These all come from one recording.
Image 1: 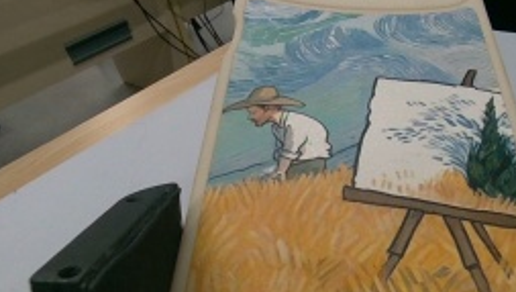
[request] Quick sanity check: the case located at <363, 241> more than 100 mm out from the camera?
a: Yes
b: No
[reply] b
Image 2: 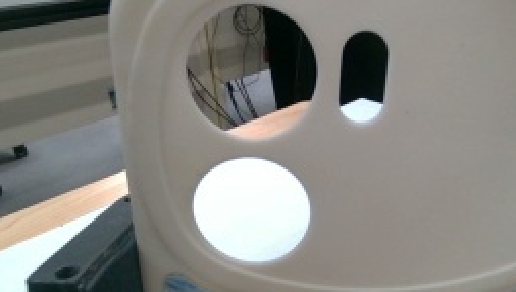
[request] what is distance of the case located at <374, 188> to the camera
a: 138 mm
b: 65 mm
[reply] b
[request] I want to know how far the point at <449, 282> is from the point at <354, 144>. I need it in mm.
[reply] 28 mm
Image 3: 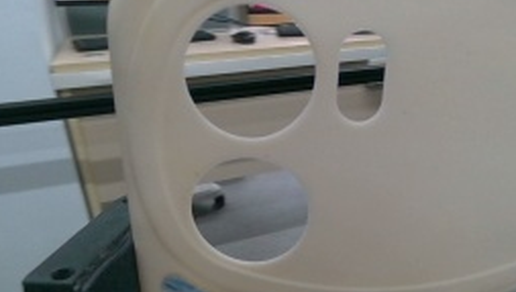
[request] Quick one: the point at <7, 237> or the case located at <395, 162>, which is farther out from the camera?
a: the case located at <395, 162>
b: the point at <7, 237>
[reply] b
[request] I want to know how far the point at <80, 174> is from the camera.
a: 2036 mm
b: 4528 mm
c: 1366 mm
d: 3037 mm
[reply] c
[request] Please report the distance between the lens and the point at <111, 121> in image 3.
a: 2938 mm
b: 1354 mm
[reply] b
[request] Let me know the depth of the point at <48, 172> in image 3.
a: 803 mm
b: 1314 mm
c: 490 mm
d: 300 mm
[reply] b
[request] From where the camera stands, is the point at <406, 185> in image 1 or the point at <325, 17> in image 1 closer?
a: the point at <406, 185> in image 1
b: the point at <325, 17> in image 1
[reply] a
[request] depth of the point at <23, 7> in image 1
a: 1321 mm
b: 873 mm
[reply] a
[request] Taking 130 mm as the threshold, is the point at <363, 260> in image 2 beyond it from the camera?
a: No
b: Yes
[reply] a
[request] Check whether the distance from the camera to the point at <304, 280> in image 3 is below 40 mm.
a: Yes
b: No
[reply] b
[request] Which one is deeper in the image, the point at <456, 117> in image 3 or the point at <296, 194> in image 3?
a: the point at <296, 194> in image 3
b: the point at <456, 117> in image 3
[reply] a
